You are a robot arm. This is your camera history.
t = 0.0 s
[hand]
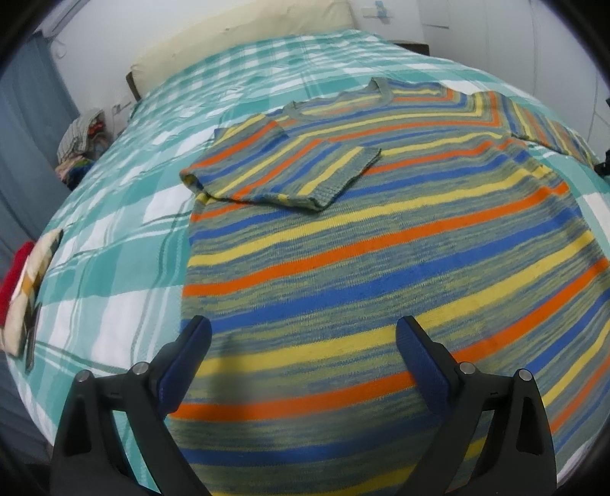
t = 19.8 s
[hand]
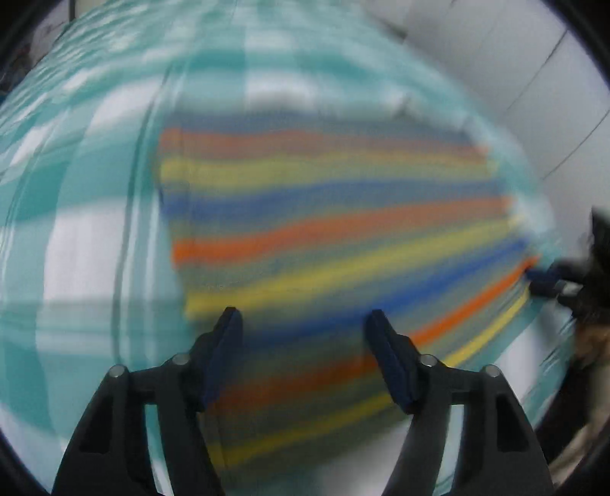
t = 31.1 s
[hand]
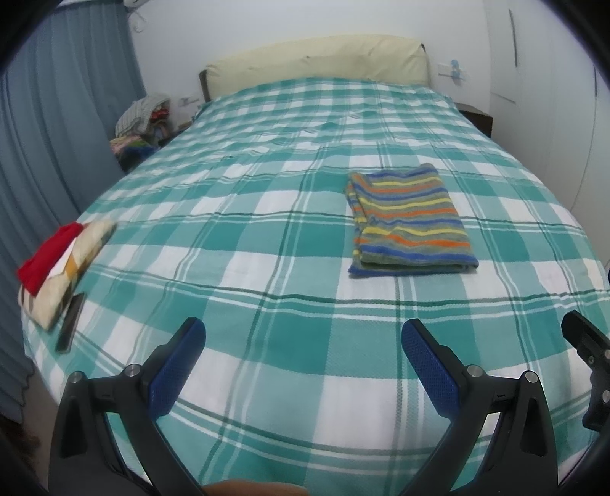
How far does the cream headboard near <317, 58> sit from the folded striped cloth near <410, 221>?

146.2 cm

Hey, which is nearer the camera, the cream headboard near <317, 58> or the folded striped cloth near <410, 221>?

The folded striped cloth

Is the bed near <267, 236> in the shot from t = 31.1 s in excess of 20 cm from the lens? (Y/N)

Y

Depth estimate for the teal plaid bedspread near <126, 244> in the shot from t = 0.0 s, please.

22.3 cm

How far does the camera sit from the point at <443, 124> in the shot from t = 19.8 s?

24.5 cm

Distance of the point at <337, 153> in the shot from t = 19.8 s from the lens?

16.7 cm

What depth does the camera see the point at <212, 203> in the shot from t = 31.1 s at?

49.5 cm

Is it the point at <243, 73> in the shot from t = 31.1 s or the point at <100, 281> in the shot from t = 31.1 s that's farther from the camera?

The point at <243, 73> in the shot from t = 31.1 s

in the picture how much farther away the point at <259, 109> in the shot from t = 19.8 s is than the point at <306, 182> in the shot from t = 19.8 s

3.1 cm

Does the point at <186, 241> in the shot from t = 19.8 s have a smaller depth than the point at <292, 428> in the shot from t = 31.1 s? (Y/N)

Y

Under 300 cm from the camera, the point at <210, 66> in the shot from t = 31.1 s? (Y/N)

Y

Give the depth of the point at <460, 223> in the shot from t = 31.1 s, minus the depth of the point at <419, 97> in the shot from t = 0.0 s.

4.7 cm

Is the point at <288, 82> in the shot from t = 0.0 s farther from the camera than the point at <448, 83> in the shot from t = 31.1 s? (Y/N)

N

